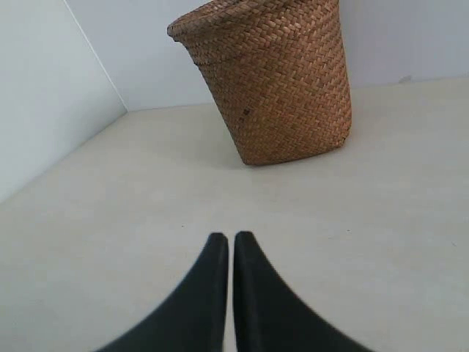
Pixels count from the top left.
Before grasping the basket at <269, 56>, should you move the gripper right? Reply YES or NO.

YES.

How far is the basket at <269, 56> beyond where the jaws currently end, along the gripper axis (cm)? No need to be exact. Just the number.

37

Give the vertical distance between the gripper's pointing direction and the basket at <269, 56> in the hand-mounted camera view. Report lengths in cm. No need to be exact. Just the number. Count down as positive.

-4

